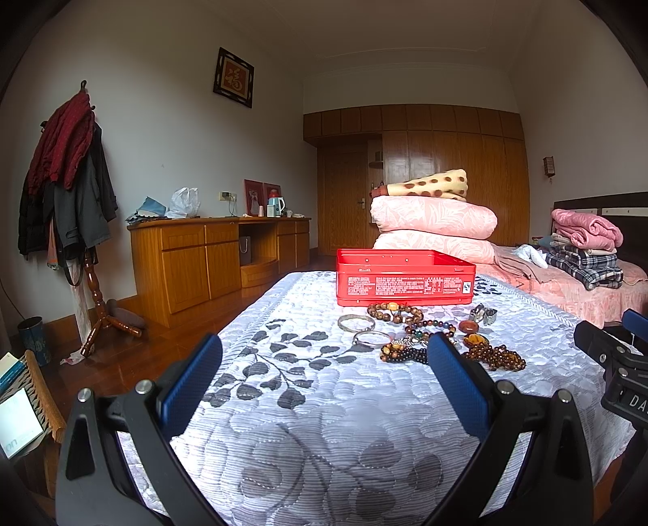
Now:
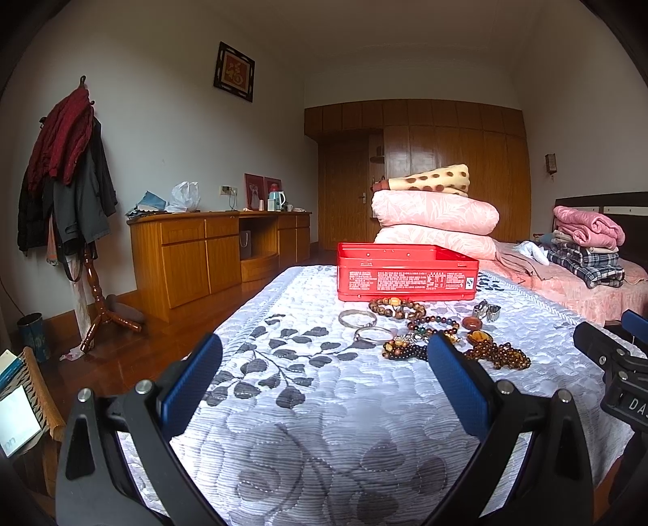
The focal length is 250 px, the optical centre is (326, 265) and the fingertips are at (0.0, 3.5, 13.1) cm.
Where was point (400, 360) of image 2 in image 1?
[398, 363]
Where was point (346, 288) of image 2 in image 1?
[345, 293]
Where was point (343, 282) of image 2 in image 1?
[342, 287]
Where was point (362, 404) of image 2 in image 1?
[360, 404]
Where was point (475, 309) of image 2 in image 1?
[472, 313]
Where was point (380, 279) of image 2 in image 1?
[378, 285]
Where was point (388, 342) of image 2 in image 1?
[386, 345]
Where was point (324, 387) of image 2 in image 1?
[323, 388]
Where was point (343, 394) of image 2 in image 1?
[342, 395]
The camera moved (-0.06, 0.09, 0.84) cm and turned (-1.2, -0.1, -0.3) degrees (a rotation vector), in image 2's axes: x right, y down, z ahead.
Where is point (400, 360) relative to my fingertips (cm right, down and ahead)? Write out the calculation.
Same point in image 1: (398, 363)
Lens distortion: small
Without the rotation = (398, 363) rotated by (1.2, 0.1, 0.3) degrees = (397, 357)
Shift in x = 397 - 400 = -3 px, too small to triangulate
Depth by eye ≈ 21.9 cm
Right of the camera ≈ 7.1 cm
Down from the camera ≈ 9.0 cm
From the fingertips = (right, down, depth) - fingertips = (7.1, 9.0, 21.9) - (0.0, 3.5, 13.1) = (7.1, 5.5, 8.8) cm
Between the fingers? no
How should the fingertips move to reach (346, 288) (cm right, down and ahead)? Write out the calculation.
Same point in image 1: (345, 293)
Lens distortion: small
Without the rotation = (345, 293) rotated by (1.2, 0.1, 0.3) degrees = (345, 288)
Shift in x = 345 - 346 = -1 px, too small to triangulate
Depth by eye ≈ 38.6 cm
Right of the camera = (x - centre x) * depth / focal length = (346 - 326) * 38.6 / 250 = 3.1 cm
Down from the camera = (y - centre y) * depth / focal length = (288 - 265) * 38.6 / 250 = 3.6 cm
From the fingertips = (right, down, depth) - fingertips = (3.1, 3.6, 38.6) - (0.0, 3.5, 13.1) = (3.1, 0.1, 25.5) cm
Between the fingers? no
